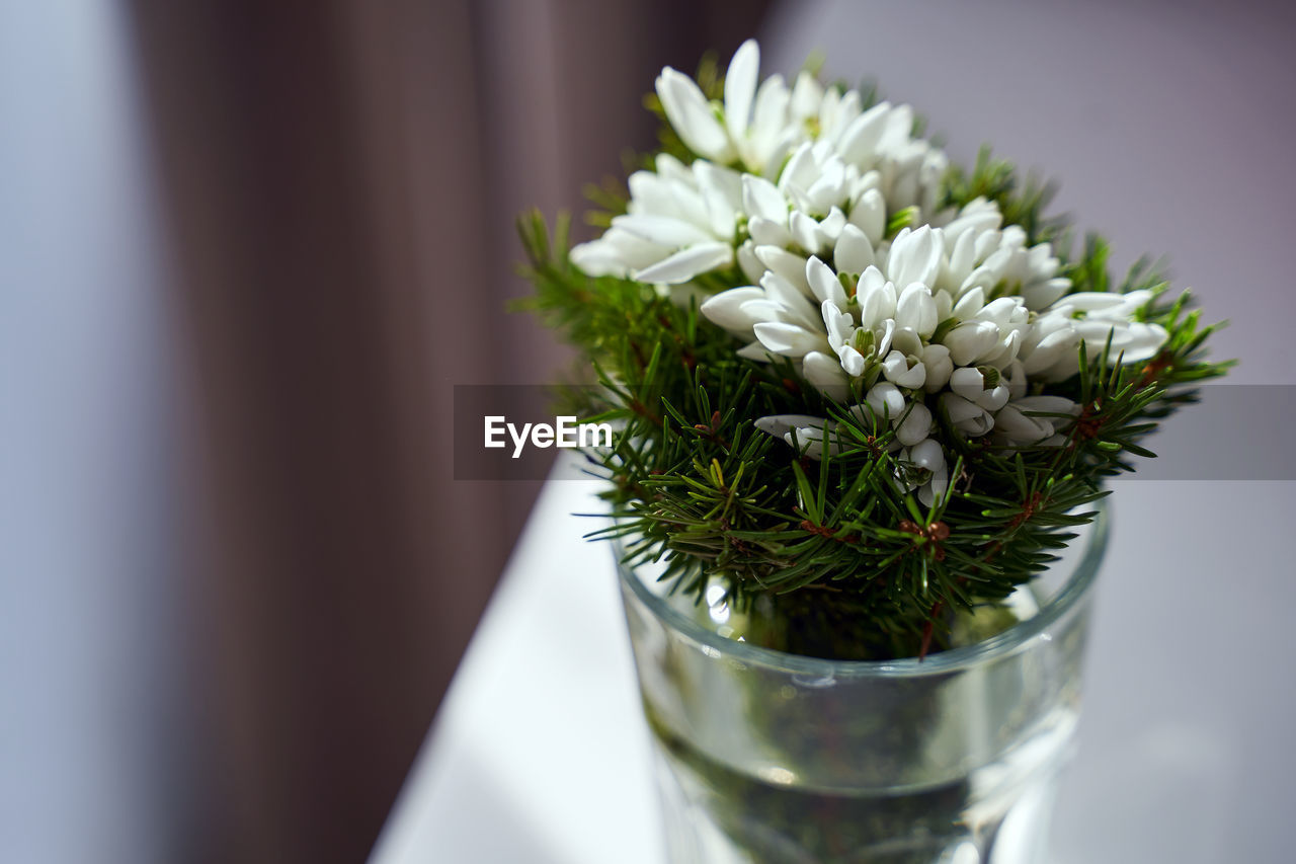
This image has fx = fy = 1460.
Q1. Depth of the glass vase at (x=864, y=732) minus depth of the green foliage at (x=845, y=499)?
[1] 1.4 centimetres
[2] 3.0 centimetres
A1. 2

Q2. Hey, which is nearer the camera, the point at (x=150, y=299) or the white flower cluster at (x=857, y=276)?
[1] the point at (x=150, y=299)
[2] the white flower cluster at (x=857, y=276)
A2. 2

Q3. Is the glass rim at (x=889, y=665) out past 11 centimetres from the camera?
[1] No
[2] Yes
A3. 2

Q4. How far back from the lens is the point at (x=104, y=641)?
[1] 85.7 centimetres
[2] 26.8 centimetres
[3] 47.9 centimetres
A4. 2

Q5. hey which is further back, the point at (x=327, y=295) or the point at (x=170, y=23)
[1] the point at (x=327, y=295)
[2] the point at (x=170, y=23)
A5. 1

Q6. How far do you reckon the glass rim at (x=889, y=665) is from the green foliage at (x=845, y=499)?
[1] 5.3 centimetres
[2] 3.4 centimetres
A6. 2

